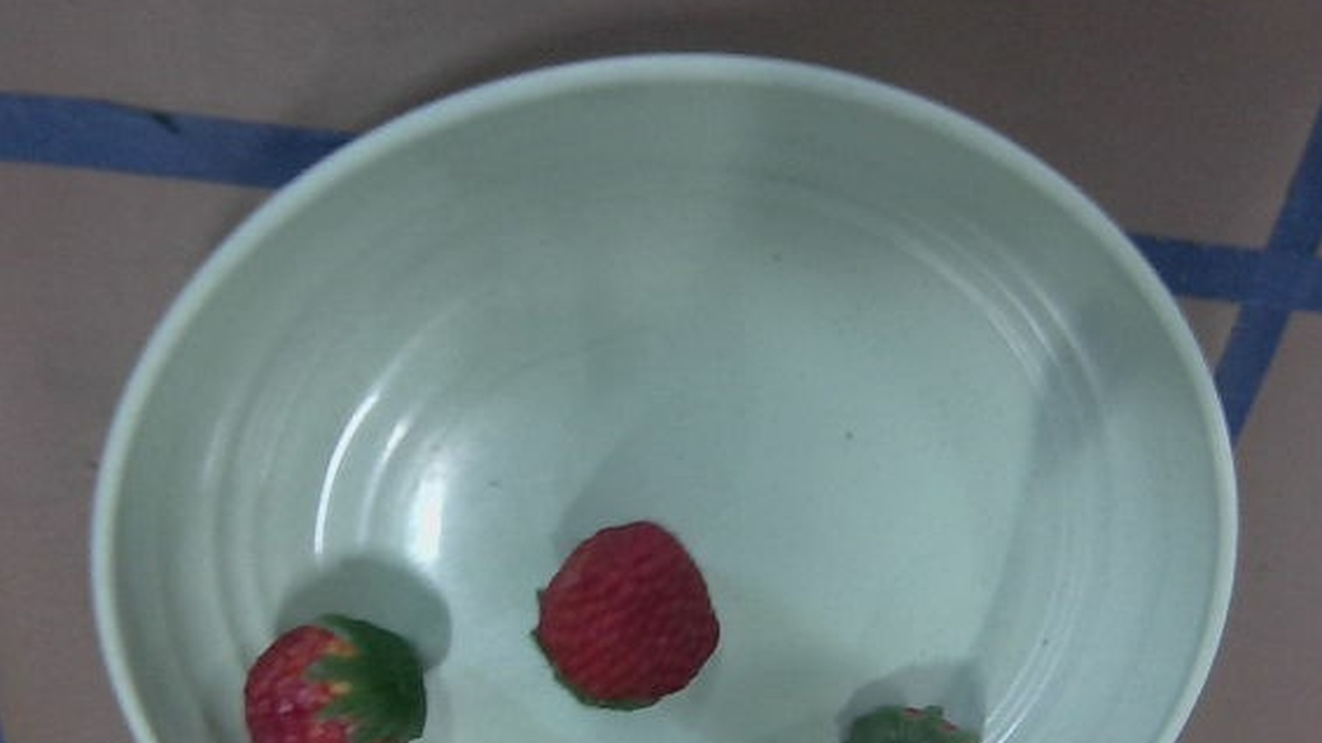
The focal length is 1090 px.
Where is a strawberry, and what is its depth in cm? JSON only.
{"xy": [335, 699], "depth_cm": 18.9}
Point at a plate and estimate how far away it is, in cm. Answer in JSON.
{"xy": [767, 307], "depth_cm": 18.2}
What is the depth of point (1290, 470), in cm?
21.3
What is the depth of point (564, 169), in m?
0.160
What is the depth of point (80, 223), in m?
0.171
